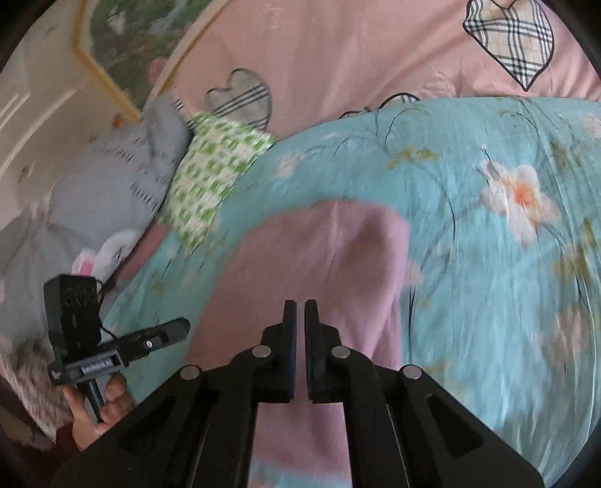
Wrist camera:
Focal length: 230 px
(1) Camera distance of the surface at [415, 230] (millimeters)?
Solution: about 222 mm
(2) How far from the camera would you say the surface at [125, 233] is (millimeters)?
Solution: about 446 mm
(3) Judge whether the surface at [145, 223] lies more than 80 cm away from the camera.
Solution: nope
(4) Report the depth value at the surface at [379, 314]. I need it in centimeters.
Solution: about 14.7 cm
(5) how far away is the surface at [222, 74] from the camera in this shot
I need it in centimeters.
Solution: about 39.2 cm
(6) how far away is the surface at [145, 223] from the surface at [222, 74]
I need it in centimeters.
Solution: about 40.6 cm
